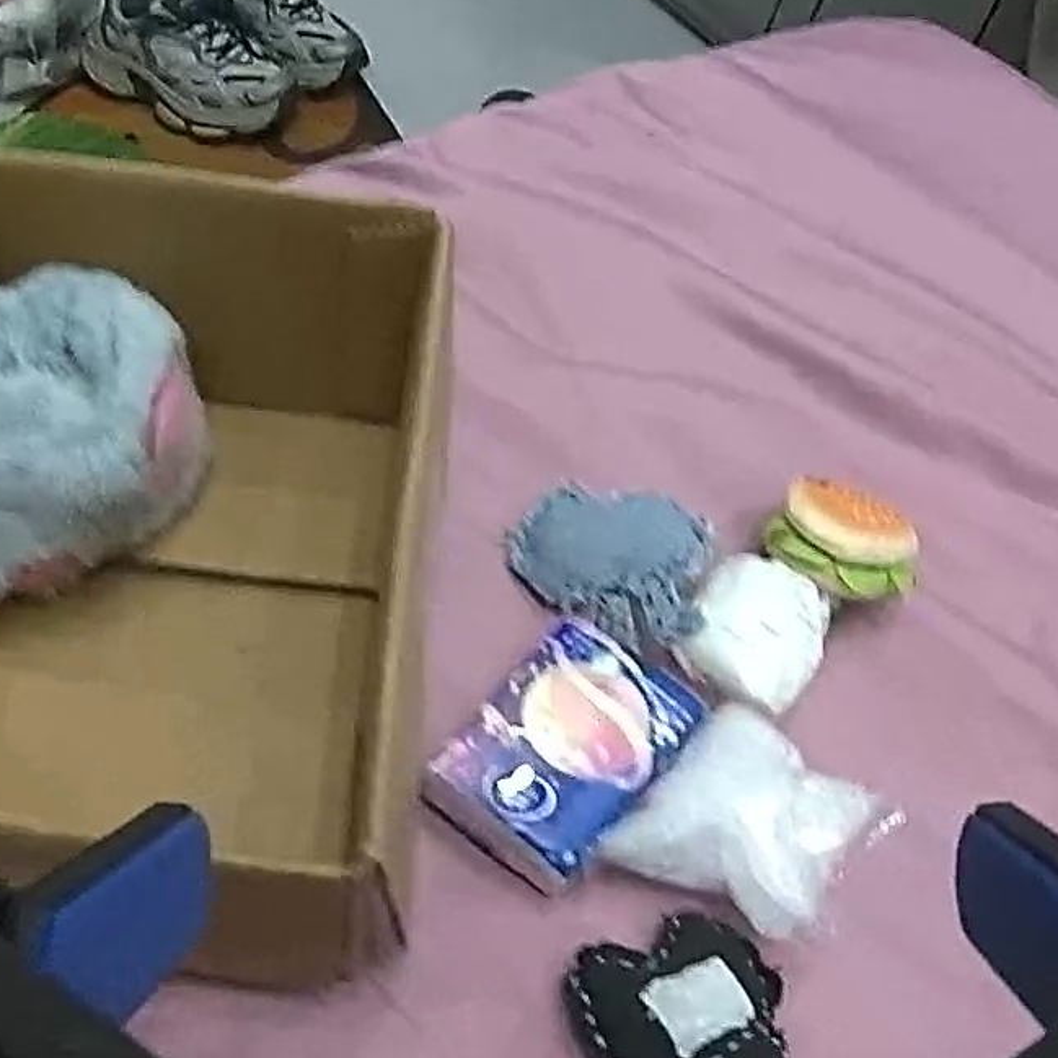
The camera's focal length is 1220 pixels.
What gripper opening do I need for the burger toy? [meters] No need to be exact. 0.05
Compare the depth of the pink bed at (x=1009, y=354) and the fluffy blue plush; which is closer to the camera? fluffy blue plush
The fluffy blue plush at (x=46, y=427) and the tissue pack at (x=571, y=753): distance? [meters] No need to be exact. 0.17
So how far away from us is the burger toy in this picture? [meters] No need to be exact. 0.37
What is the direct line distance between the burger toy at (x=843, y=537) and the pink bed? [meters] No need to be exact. 0.17
